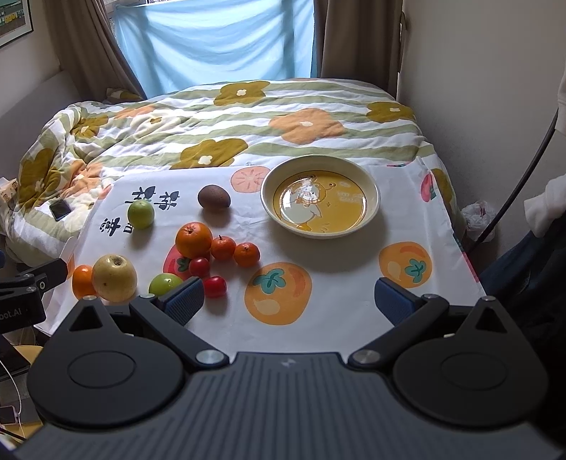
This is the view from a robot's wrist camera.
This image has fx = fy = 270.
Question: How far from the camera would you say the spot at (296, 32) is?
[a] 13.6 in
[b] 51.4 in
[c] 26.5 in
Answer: b

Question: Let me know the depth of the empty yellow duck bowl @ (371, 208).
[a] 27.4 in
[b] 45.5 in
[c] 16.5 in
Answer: c

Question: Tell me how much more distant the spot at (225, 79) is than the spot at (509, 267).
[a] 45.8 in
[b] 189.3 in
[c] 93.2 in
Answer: a

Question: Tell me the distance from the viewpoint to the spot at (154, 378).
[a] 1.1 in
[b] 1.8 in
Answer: b

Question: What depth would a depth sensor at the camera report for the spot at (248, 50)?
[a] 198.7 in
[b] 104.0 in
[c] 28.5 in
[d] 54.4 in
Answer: d

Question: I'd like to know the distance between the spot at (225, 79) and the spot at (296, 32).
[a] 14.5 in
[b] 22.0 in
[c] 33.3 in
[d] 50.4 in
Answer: b

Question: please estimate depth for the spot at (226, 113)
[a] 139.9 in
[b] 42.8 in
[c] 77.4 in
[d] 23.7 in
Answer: b

